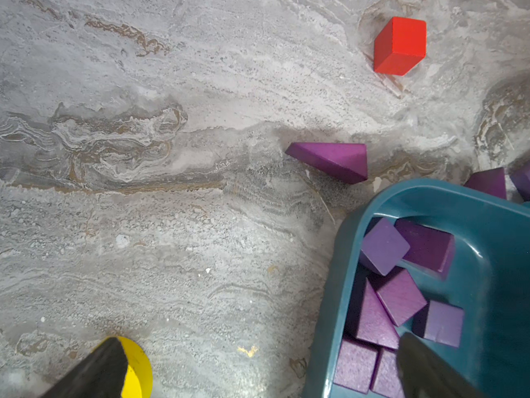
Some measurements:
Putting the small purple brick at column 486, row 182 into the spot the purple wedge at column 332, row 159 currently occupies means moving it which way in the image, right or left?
Left
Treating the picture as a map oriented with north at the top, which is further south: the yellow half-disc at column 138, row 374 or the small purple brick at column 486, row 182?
The yellow half-disc
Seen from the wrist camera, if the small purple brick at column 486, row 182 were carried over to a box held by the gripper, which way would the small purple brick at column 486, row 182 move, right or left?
Left
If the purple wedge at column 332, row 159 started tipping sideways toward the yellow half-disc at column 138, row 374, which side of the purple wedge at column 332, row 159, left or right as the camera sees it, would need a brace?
Left
